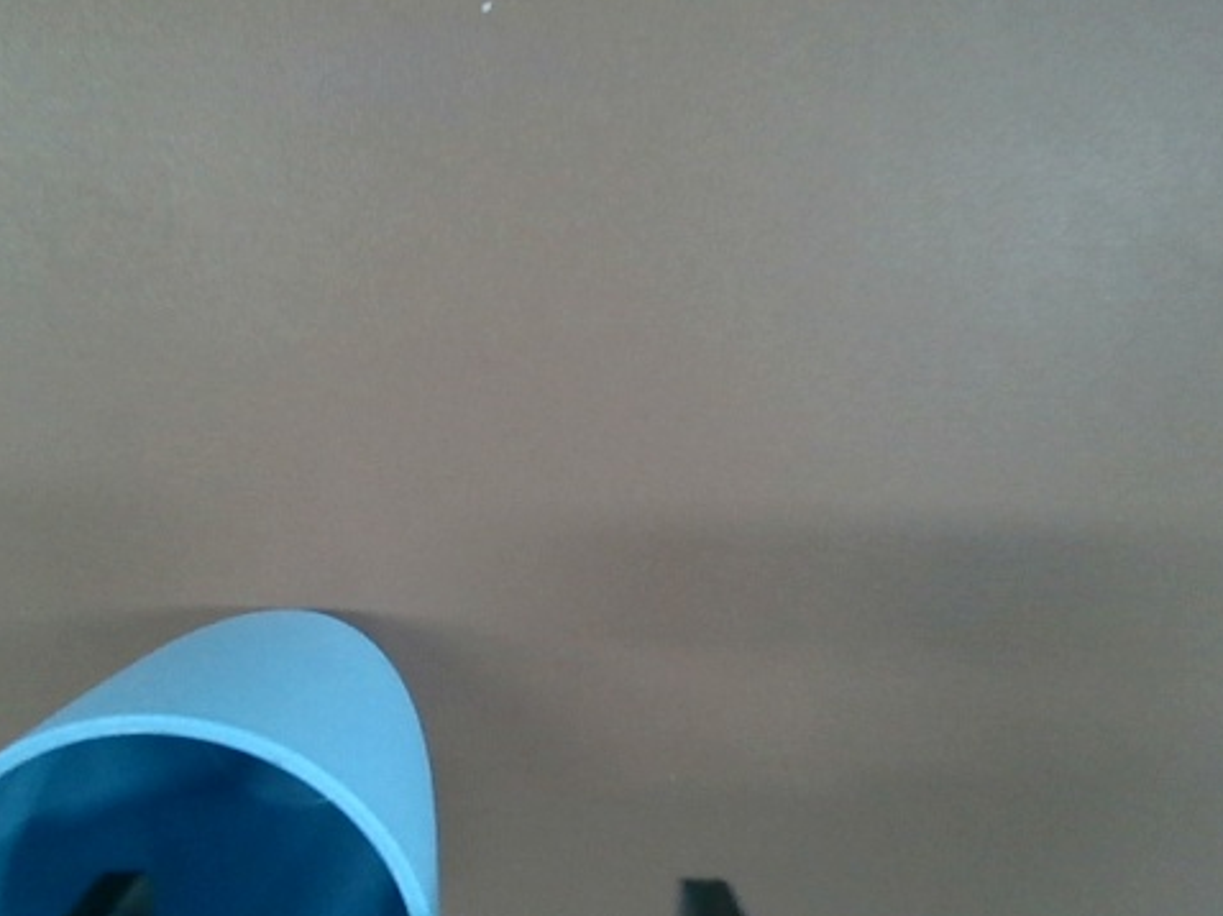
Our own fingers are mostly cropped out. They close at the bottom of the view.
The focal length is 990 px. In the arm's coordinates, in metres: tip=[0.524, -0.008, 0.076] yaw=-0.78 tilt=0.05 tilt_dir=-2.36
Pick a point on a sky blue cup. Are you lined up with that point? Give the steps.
Sky blue cup: at (257, 871)
Spot straight below the gripper: (422, 909)
Error right in the picture ≈ -0.041 m
Error up in the picture ≈ -0.022 m, ignoring height (the point only appears above the landing spot because of the viewpoint)
Picture right, in the arm's axes = (cos(yaw), sin(yaw)) = (cos(-0.78), sin(-0.78)) = (0.711, -0.703)
Picture up, in the arm's axes = (-sin(yaw), cos(yaw)) = (0.703, 0.711)
Move = error right · picture right + error up · picture up = -0.041 · (0.711, -0.703) + (-0.022) · (0.703, 0.711) = (-0.045, 0.013) m
Target = tip + move = (0.524, -0.008) + (-0.045, 0.013) = (0.479, 0.005) m
Length of the move = √((-0.045)² + 0.013²) = 0.047 m
Lined up (within 0.02 m)? 0.047 ≥ 0.02, so no
